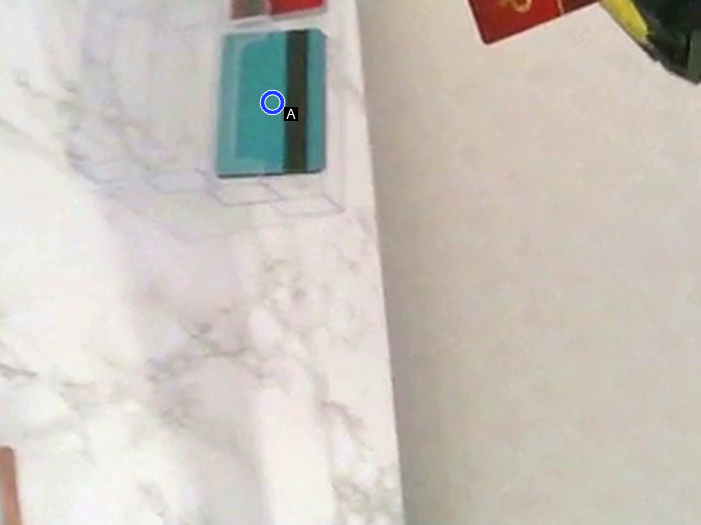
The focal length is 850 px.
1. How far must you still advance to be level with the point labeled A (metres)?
0.347 m.
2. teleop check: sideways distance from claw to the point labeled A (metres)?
Left 0.013 m.
